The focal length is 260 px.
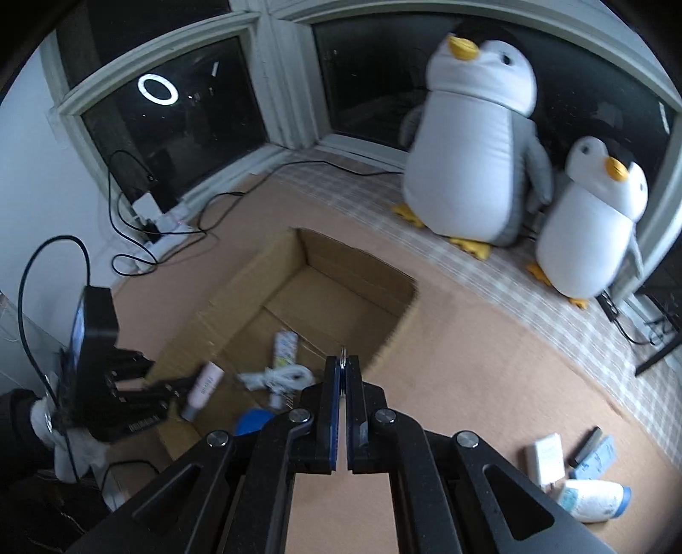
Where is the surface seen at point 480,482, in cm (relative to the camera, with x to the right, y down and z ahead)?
(3.4, 4.6, 4.6)

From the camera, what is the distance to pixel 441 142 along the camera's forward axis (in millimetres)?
250

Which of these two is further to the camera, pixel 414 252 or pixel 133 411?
pixel 414 252

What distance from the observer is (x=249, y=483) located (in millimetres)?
49

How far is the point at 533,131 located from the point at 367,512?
0.429 meters

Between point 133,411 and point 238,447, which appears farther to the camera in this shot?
point 133,411

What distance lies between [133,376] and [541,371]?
444mm

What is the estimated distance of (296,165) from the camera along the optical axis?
20.34 inches

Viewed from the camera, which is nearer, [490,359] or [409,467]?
[409,467]

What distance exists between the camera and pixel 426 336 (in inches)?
10.50

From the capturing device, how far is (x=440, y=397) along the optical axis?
0.751 feet

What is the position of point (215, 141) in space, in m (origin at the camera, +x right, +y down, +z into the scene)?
(-0.285, -0.346, 0.463)

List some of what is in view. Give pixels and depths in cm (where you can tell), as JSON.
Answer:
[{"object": "blue cap", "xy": [623, 501]}, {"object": "white power strip", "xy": [165, 245], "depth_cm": 40.1}, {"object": "pale glove", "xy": [47, 420]}, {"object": "thin silver metal key ring", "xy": [342, 352]}, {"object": "white rectangular power adapter", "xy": [547, 458]}, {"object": "light blue flat holder", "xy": [597, 460]}]

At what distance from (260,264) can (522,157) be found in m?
0.324

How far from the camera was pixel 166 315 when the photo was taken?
0.333 meters

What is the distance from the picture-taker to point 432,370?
24.5 centimetres

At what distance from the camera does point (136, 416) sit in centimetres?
15.8

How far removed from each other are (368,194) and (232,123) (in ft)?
1.212
